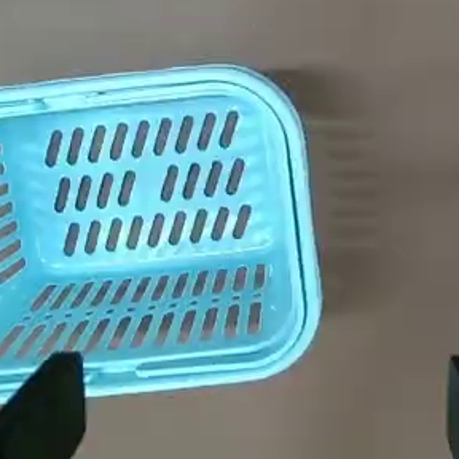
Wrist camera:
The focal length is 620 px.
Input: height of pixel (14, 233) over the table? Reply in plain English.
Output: It's 0.028 m up.
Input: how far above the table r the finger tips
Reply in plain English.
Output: I'd estimate 0.458 m.
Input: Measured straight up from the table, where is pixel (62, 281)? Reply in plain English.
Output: It's 0.019 m up.
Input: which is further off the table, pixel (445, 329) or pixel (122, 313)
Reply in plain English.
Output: It's pixel (122, 313).
